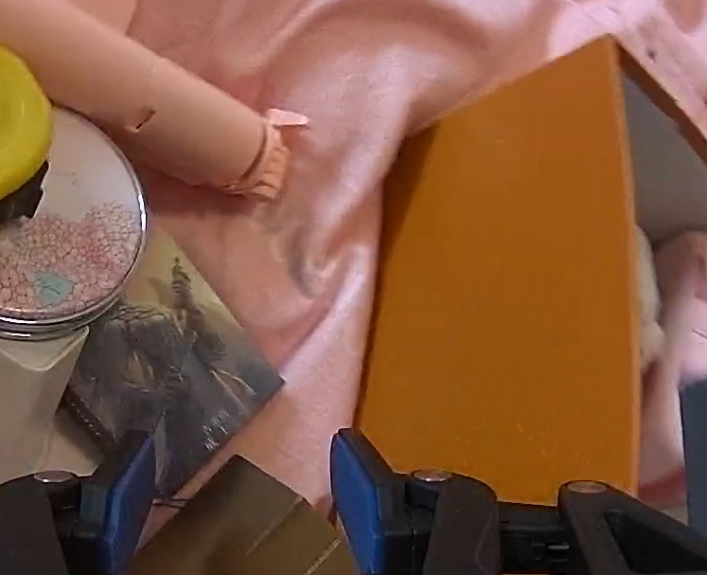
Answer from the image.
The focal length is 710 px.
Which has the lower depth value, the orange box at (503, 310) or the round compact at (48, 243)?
round compact
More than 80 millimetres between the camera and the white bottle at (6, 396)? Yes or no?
yes
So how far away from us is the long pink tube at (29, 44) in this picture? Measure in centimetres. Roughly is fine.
16
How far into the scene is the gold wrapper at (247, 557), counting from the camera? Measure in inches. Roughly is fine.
7
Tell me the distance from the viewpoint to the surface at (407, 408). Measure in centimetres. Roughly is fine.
24
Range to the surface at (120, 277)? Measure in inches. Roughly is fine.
7
